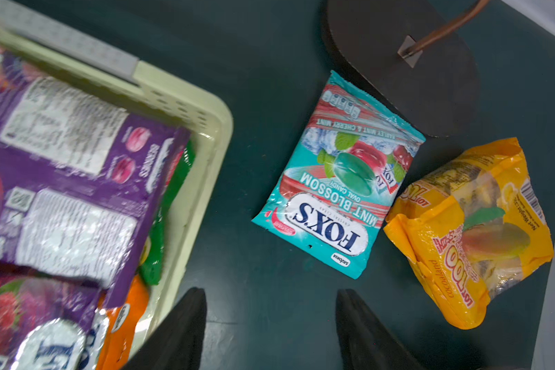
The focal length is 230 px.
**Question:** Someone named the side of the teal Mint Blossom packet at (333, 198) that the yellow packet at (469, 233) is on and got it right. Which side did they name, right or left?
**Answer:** right

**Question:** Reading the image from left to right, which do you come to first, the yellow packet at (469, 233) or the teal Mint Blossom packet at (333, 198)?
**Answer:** the teal Mint Blossom packet

